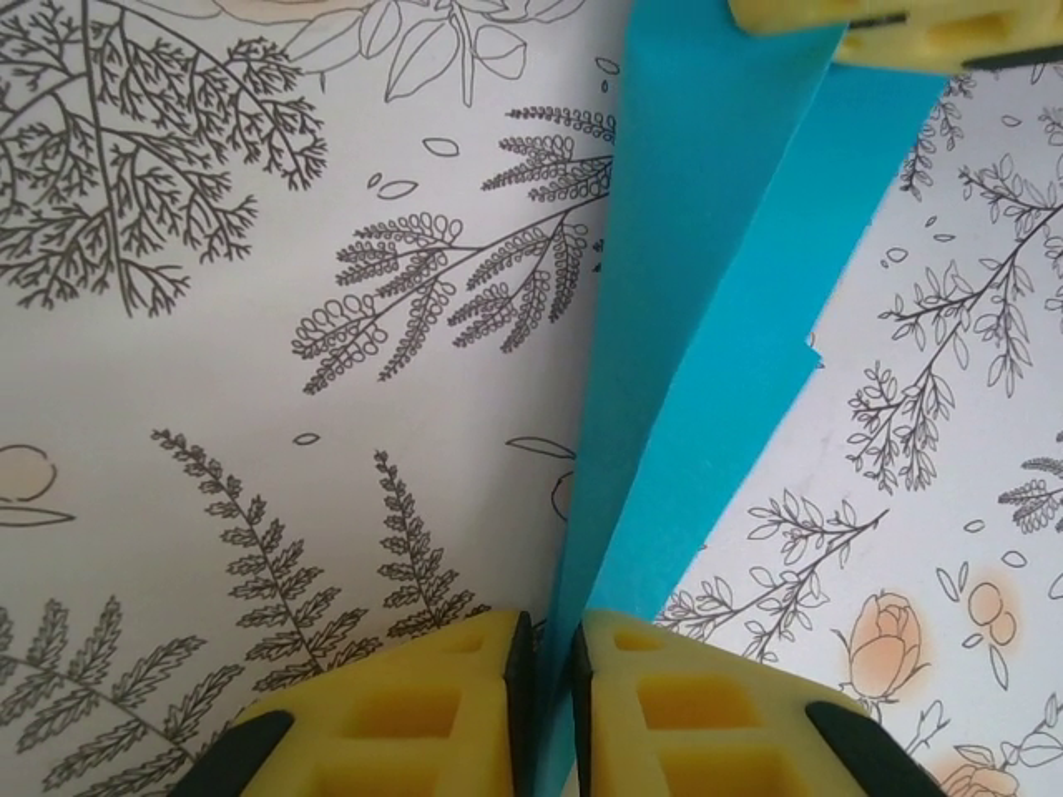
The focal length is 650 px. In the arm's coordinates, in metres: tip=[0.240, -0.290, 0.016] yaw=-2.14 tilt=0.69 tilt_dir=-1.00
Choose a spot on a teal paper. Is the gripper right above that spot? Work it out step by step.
Teal paper: at (655, 497)
Spot straight below the gripper: (547, 635)
Offset right in the image ≈ 0.018 m
Offset up in the image ≈ 0.020 m
Image right, in the arm's axes = (cos(yaw), sin(yaw)) = (cos(-2.14), sin(-2.14)) = (-0.539, -0.842)
Image up, in the arm's axes = (-sin(yaw), cos(yaw)) = (0.842, -0.539)
Move = offset right * image right + offset up * image up = 0.018 * (-0.539, -0.842) + 0.020 * (0.842, -0.539) = (0.007, -0.026) m
Goal = tip + move = (0.240, -0.290) + (0.007, -0.026) = (0.247, -0.316) m
Length of the move = sqrt(0.007^2 + (-0.026)^2) = 0.027 m
Lined up (within 0.02 m)? 0.027 >= 0.02, so no
